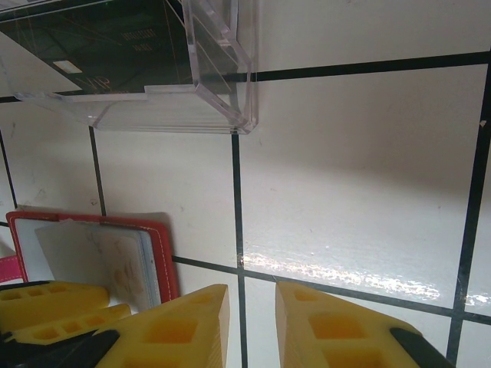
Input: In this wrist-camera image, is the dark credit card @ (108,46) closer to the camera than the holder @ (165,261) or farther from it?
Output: closer
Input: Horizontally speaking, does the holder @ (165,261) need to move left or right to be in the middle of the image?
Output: right
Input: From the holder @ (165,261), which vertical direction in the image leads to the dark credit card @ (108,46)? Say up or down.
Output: up
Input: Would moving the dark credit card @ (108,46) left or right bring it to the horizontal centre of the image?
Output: right
